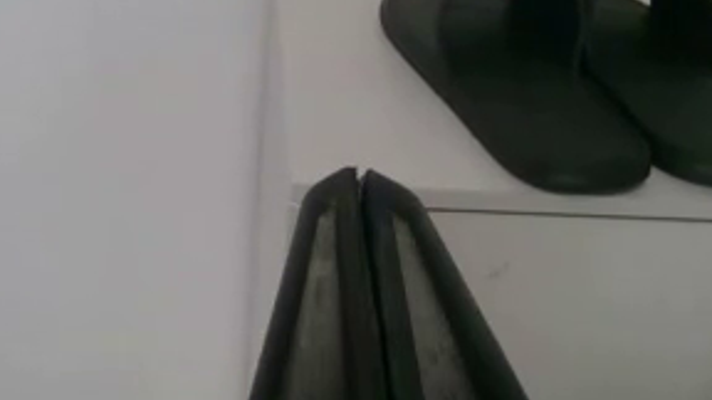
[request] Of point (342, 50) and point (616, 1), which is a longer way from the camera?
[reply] Point (616, 1)
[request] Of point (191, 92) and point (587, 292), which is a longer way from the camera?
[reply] Point (191, 92)
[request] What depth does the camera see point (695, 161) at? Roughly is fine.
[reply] Around 13 inches
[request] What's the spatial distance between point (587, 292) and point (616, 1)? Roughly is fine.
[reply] Around 8 inches
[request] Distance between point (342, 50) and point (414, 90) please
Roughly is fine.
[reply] Around 2 inches
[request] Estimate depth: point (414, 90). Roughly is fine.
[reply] Around 14 inches
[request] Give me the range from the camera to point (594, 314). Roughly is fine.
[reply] Around 14 inches
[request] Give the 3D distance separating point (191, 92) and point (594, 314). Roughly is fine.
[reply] Around 13 inches
